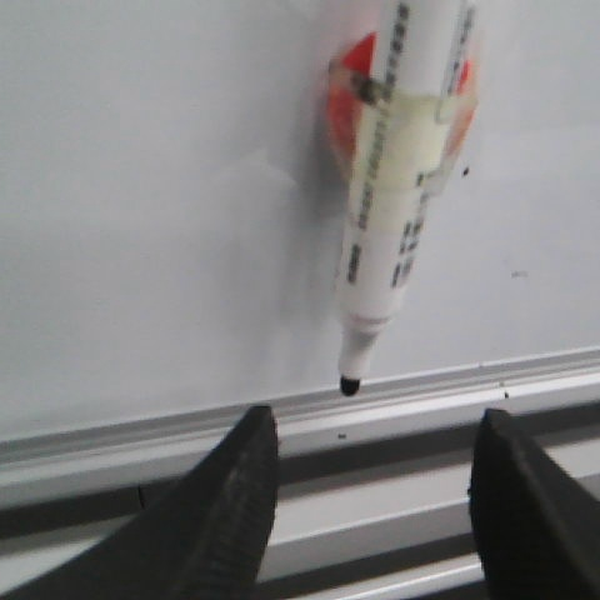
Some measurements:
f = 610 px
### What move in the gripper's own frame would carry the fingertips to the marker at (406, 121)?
right by 0.005 metres; up by 0.060 metres; forward by 0.007 metres

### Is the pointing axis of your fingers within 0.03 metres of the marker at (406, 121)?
no

